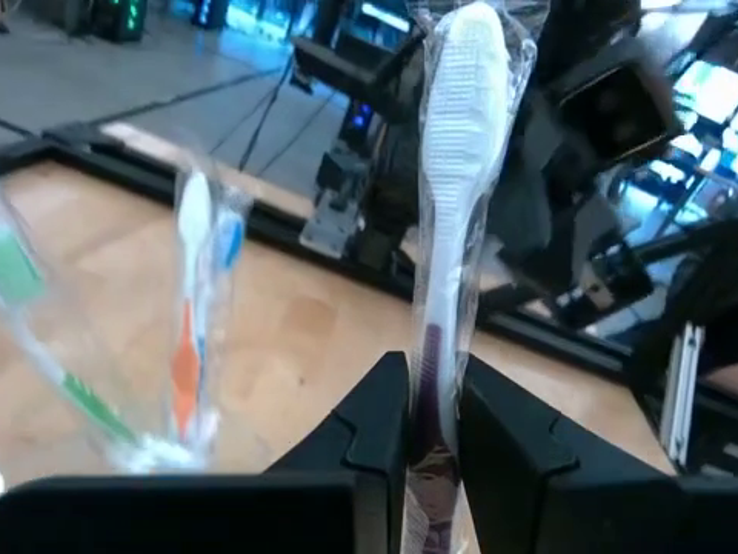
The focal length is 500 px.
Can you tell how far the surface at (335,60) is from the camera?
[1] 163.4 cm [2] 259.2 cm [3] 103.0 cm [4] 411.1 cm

3

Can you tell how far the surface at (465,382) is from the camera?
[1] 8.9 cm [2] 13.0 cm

1

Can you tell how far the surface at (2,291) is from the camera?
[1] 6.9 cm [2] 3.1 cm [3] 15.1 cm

3

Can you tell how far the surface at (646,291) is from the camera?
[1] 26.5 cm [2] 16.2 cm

1

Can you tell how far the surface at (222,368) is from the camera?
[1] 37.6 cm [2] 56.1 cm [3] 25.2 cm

1

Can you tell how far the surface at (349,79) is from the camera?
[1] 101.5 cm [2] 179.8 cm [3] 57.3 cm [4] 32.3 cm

1

